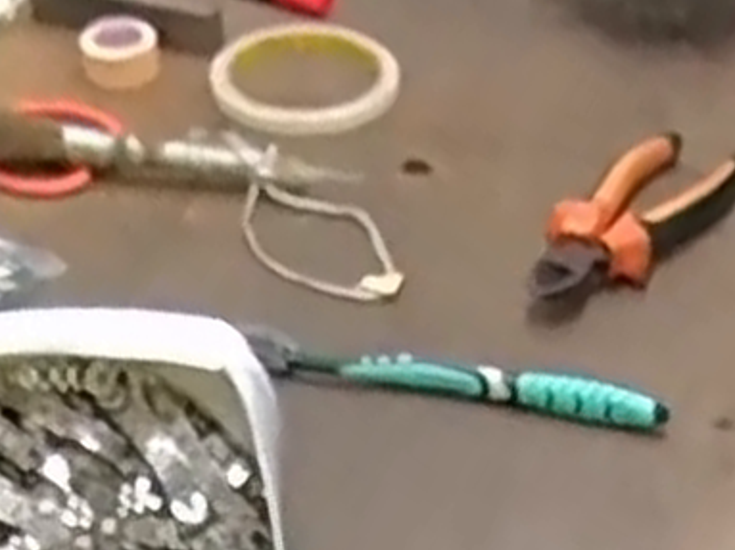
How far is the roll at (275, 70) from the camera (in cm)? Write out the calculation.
Opposite edges: (208, 77), (400, 77)
Real span ≈ 10.3 cm
Span in pixels = 400 - 208 = 192 px
Focal length ≈ 1530 px
Distance from the camera = focal length * real span / span in pixels = 1530 * 10.3 / 192 = 82.1 cm
